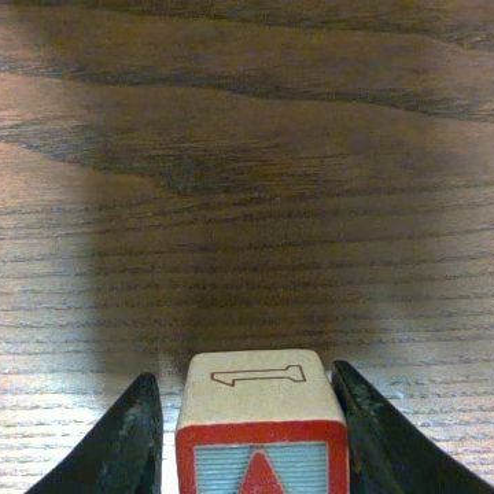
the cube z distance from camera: 0.074 meters
